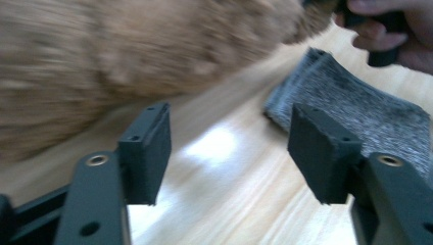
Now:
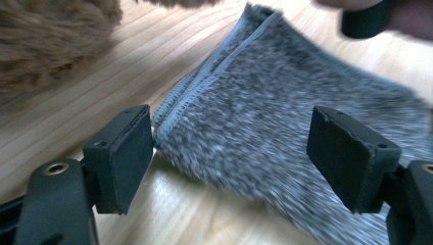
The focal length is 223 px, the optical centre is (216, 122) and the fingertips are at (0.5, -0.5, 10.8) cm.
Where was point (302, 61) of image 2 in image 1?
[344, 83]
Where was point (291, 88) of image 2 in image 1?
[338, 98]
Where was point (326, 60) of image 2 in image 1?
[359, 84]
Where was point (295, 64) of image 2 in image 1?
[339, 85]
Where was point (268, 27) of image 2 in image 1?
[322, 61]
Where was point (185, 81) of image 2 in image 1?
[280, 86]
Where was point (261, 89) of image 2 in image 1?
[322, 96]
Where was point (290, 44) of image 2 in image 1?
[336, 73]
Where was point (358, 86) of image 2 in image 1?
[382, 101]
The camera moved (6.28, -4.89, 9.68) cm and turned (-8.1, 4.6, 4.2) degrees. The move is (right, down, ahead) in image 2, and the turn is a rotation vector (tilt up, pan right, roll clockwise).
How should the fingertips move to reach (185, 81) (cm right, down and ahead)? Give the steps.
In image 1: (280, 86)
Lens distortion: small
With the camera's turn undone = (280, 86) rotated by (8.1, -4.6, -4.2) degrees = (259, 50)
Parallax in x = 259 - 185 = 74 px
Pixels from centre = 259 - 216 = 43 px
Depth = (focal length × move right - pixels from centre × move ahead) / parallax = (223 × 6.28 - 43 × 9.68) / 74 = (1400.44 - 416.24) / 74 = 984.2 / 74 = 13.3 cm
Right of the camera = (x - centre x) × depth / focal length = (185 - 216) × 13.3 / 223 = -1.8 cm
Down from the camera = (y - centre y) × depth / focal length = (81 - 122) × 13.3 / 223 = -2.4 cm
Offset = (right, down, depth) - fingertips = (-1.8, -2.4, 13.3) - (0.5, -0.5, 10.8) = (-2.3, -1.9, 2.5) cm
Between the fingers? no
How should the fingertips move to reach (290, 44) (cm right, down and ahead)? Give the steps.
In image 1: (336, 73)
Lens distortion: small, but the point shifts too little to triangulate reliably
Estimated depth ≈ 16.2 cm
Right of the camera = (x - centre x) × depth / focal length = (290 - 216) × 16.2 / 223 = 5.4 cm
Down from the camera = (y - centre y) × depth / focal length = (44 - 122) × 16.2 / 223 = -5.7 cm
Offset = (right, down, depth) - fingertips = (5.4, -5.7, 16.2) - (0.5, -0.5, 10.8) = (4.9, -5.2, 5.4) cm
Between the fingers? no
